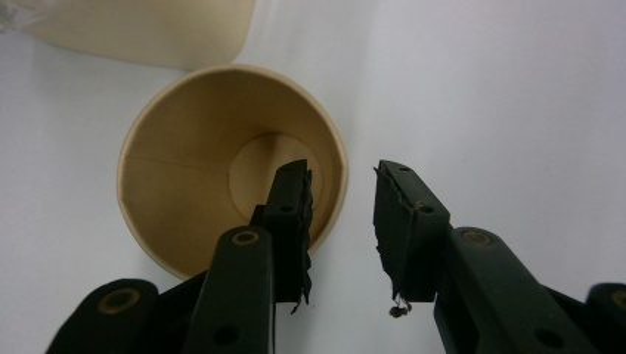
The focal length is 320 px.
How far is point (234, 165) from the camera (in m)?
0.185
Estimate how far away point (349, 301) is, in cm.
17.8
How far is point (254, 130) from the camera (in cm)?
17.3
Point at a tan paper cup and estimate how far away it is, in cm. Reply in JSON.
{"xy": [191, 170], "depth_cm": 14.5}
